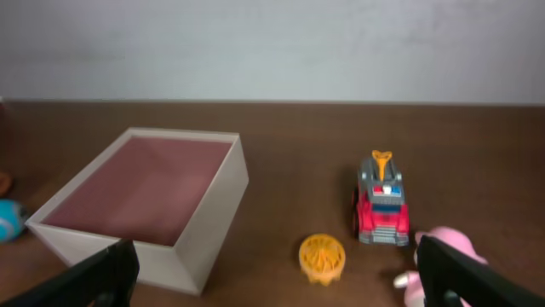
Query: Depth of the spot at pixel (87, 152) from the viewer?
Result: 569 mm
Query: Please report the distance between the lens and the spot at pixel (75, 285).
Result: 66 mm
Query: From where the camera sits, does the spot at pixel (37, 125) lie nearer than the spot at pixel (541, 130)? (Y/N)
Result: N
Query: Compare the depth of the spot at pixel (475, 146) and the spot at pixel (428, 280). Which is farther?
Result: the spot at pixel (475, 146)
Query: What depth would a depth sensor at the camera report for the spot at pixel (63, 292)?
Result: 63 mm
